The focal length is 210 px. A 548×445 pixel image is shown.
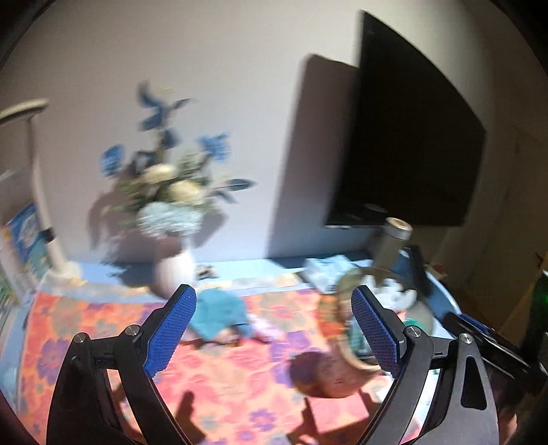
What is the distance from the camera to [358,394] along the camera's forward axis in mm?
261

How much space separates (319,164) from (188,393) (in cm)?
55.9

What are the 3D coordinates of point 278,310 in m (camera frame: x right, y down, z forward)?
(0.014, 0.176, 0.428)

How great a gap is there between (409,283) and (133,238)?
0.728 metres

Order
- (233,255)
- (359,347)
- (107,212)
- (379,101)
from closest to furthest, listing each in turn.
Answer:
(359,347) → (379,101) → (107,212) → (233,255)

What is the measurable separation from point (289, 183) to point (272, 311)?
30.1cm

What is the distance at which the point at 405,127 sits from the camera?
1.333 ft

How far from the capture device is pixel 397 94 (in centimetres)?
35.8

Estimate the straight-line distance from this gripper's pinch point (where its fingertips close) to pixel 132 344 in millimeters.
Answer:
90

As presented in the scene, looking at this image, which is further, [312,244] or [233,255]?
[312,244]

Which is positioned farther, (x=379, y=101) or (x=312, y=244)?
(x=312, y=244)

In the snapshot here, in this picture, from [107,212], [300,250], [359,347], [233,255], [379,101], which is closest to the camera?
[359,347]

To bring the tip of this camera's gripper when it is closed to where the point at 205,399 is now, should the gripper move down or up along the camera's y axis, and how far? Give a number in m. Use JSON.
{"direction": "down", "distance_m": 0.231}

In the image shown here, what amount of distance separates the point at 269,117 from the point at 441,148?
1.855 ft

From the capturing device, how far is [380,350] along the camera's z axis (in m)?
0.070

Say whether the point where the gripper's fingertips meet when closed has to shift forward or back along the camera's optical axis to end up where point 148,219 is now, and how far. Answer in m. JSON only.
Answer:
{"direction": "forward", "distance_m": 0.168}

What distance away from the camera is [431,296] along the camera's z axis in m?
0.471

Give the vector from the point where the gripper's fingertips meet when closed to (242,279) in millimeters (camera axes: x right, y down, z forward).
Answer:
(-73, 91, 373)

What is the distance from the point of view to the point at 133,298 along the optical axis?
372 mm

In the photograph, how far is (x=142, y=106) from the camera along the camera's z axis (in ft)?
1.013

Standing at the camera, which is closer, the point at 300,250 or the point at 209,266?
the point at 209,266

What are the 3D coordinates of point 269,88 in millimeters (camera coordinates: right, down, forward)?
(-7, -297, 376)

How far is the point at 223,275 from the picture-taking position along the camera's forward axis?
1.681 ft

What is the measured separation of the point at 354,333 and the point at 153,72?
56.9cm

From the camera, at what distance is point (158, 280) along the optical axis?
37.1 centimetres

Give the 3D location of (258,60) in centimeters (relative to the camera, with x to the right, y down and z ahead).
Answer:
(-2.8, -35.0, 33.6)

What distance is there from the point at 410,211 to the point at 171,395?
744 millimetres
